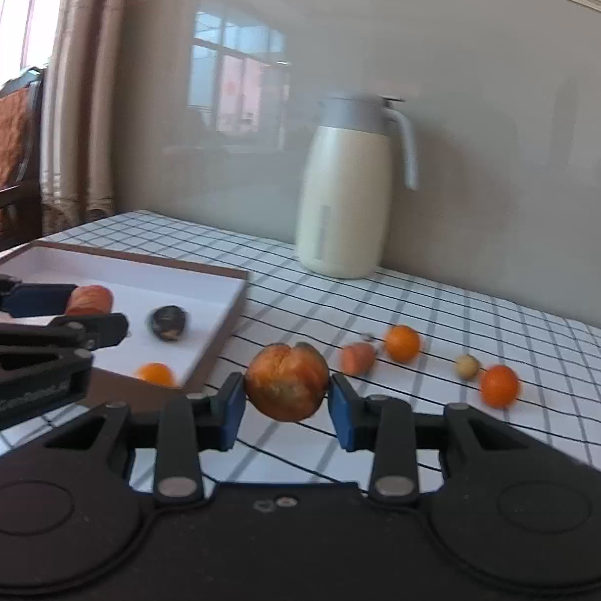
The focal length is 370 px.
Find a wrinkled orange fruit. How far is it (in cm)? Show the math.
Position in the image: (288, 382)
Edge pixels: (286, 344), (286, 422)
Span in pixels = 422 − 344 = 78 px
Physical span ≈ 3.1 cm
Depth = focal length × physical span ÷ span in pixels = 370 × 3.1 ÷ 78 = 14.7 cm
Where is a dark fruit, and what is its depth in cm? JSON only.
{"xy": [170, 323], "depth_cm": 34.4}
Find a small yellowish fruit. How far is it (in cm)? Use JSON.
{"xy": [467, 366], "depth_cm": 33.2}
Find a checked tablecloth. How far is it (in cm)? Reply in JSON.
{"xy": [569, 379], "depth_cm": 34.1}
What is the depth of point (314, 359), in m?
0.142
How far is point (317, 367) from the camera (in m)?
0.139
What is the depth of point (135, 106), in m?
0.742
